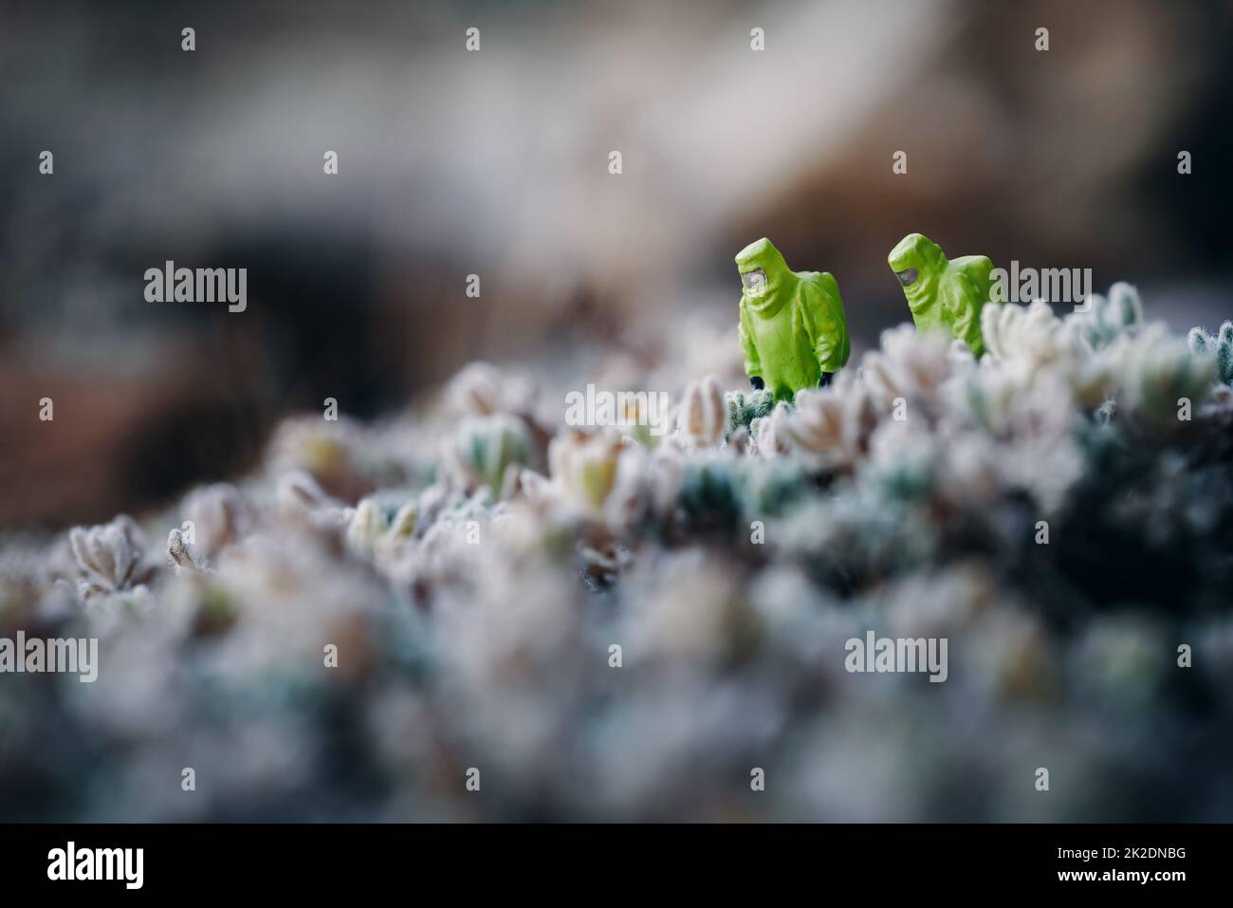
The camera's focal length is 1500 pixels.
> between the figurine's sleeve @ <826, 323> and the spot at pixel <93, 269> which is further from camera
The spot at pixel <93, 269>
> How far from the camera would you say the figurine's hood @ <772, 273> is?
18.7 cm
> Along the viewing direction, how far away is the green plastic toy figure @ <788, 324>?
18.6 cm
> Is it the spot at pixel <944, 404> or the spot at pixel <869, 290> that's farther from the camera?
The spot at pixel <869, 290>
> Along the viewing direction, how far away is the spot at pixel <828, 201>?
23.4 cm
